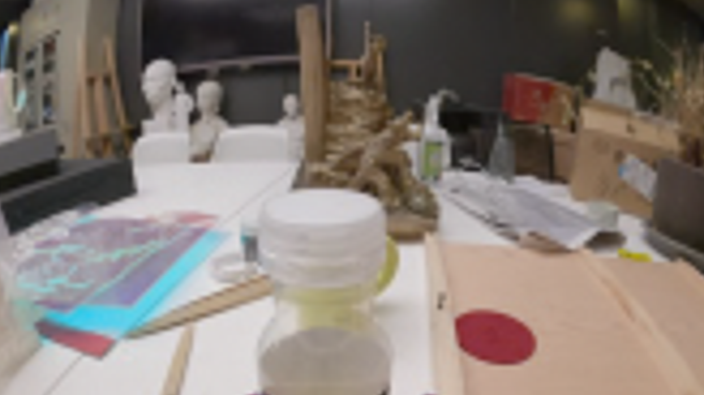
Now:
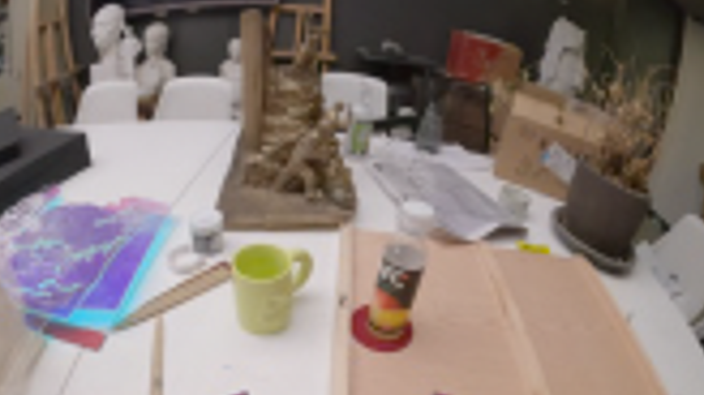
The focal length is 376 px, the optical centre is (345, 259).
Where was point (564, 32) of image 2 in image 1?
[609, 62]
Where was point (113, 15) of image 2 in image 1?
[164, 70]
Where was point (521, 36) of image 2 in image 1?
[568, 75]
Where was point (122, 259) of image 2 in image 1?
[152, 261]
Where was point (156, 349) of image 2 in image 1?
[177, 362]
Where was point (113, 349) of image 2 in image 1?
[122, 358]
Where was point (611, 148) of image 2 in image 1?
[690, 133]
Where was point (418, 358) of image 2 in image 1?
[548, 365]
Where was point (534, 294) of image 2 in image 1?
[651, 296]
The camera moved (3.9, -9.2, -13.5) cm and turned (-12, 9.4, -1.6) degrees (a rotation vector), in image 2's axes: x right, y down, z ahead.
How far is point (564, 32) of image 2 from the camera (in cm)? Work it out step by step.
In image 1: (609, 62)
Lens distortion: too large to triangulate
Depth by eye ≈ 179.9 cm
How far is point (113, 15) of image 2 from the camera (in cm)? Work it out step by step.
In image 1: (164, 70)
Lens distortion: too large to triangulate
Depth by eye ≈ 165.9 cm
